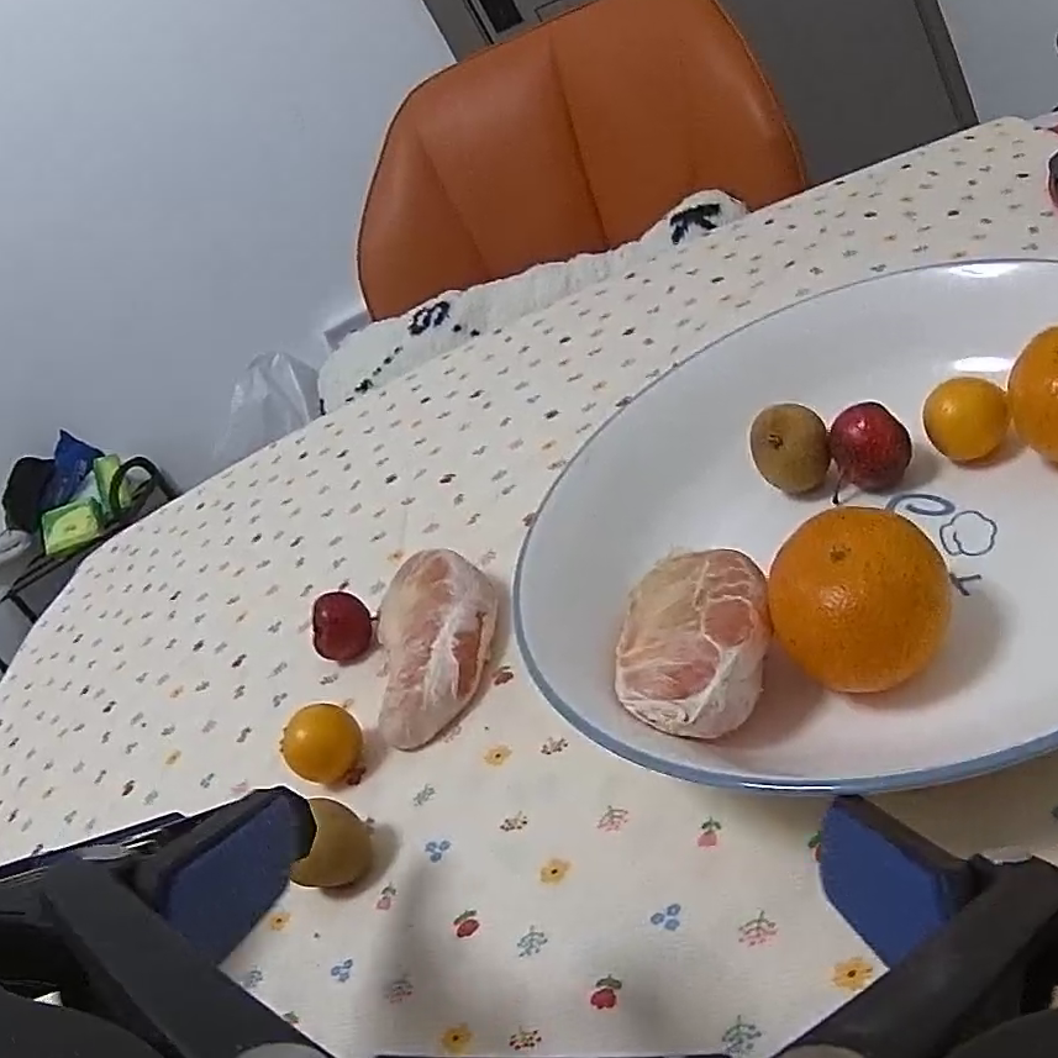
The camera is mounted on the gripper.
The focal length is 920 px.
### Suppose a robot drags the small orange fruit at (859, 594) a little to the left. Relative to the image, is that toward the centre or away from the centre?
toward the centre

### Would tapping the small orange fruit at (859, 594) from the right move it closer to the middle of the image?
yes

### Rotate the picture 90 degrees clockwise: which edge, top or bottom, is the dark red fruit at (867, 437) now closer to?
bottom

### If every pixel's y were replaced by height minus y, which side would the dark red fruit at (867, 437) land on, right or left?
right

